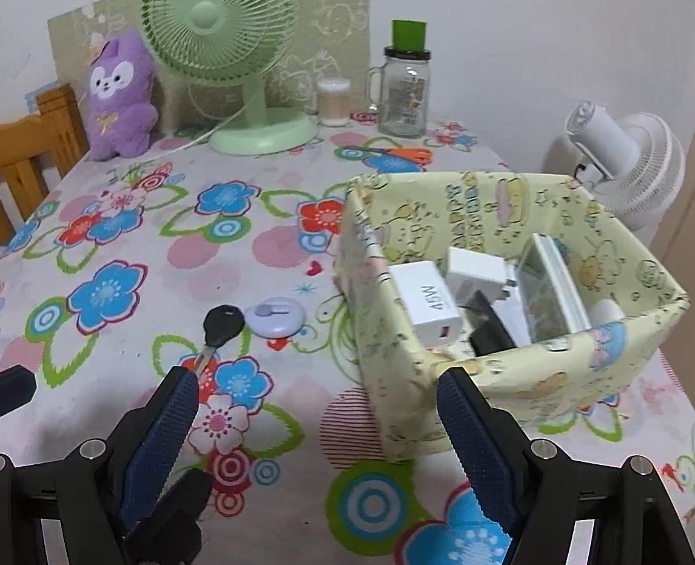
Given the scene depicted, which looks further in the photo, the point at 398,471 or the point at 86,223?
the point at 86,223

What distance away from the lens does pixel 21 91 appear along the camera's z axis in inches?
17.72

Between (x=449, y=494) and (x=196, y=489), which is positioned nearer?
(x=196, y=489)

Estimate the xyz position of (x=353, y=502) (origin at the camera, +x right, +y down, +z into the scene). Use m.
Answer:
(0.006, 0.120, 0.180)

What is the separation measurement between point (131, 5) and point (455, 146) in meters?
0.601

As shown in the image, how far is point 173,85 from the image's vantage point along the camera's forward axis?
1.799 ft

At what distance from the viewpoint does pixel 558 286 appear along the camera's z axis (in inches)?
9.13

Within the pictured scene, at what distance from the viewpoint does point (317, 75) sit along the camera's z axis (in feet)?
1.936

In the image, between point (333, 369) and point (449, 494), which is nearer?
point (449, 494)

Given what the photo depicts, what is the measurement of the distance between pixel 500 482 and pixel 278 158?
48.5cm

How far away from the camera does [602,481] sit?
63 millimetres

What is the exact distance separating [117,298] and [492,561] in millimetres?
342

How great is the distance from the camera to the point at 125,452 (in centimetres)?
6.8

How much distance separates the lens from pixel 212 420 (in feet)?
0.695

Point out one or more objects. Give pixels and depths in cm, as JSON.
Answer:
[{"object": "lilac round disc", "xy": [274, 316], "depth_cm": 26.9}, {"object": "small cup", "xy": [333, 101], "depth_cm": 55.8}, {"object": "yellow fabric box", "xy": [379, 320], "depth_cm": 16.6}, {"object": "white fan", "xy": [629, 168], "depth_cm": 56.7}, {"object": "purple plush", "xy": [120, 96], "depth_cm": 45.5}, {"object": "green lid", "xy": [410, 36], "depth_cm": 44.9}]

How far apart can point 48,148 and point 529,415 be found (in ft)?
2.712

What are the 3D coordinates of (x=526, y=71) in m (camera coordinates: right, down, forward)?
(0.380, -0.429, 0.621)

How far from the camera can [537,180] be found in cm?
26.0
